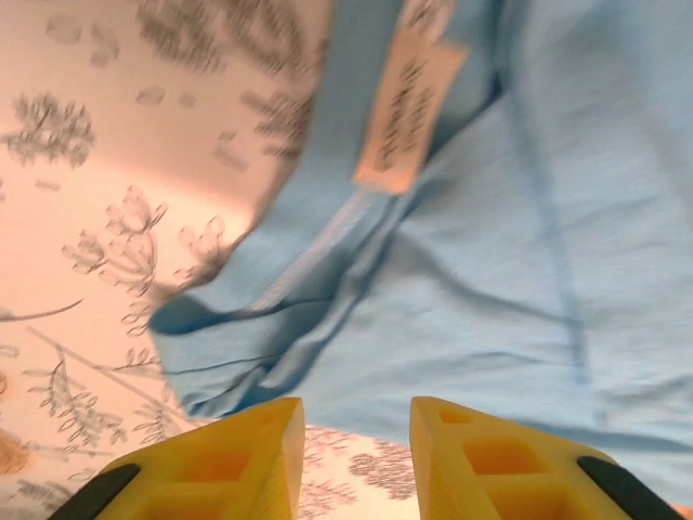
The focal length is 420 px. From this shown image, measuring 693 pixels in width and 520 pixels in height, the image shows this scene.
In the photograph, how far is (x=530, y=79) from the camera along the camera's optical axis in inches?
4.39

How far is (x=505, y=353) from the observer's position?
0.163 metres

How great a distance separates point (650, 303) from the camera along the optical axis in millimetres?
155

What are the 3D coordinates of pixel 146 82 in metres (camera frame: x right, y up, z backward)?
(-0.050, 0.044, -0.103)

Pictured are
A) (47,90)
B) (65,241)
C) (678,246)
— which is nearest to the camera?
(47,90)

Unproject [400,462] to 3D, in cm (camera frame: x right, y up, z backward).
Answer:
(2.3, -9.2, -19.2)

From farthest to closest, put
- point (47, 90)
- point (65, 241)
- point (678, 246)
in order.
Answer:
point (678, 246) > point (65, 241) > point (47, 90)

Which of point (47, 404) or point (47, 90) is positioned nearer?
point (47, 90)

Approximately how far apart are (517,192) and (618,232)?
4.2 centimetres

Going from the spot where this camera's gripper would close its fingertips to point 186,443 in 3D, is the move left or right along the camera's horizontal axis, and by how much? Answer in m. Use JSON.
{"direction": "left", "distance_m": 0.029}

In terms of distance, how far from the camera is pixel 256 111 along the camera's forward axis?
0.357ft

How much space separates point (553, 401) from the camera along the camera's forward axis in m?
0.178

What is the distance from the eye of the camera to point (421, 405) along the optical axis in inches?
3.29

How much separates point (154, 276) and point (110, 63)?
0.061 meters

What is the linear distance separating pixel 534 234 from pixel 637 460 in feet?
0.485

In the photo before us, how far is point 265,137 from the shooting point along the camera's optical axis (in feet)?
0.368

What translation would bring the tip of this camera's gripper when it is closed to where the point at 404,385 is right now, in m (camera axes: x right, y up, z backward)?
(0.019, -0.014, -0.072)

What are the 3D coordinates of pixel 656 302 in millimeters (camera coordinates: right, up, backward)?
(114, -16, -155)

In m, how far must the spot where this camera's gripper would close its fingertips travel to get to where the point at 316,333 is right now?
0.048

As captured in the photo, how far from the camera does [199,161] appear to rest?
0.374 ft

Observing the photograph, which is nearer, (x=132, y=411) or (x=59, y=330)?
(x=59, y=330)

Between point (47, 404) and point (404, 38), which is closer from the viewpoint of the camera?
point (404, 38)

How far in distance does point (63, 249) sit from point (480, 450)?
123 mm

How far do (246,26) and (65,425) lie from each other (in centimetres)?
15.7

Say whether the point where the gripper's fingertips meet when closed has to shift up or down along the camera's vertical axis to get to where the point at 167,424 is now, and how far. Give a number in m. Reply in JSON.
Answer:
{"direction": "down", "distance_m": 0.030}

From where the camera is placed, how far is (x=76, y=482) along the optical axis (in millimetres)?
177

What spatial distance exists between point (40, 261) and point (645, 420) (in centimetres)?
23.3
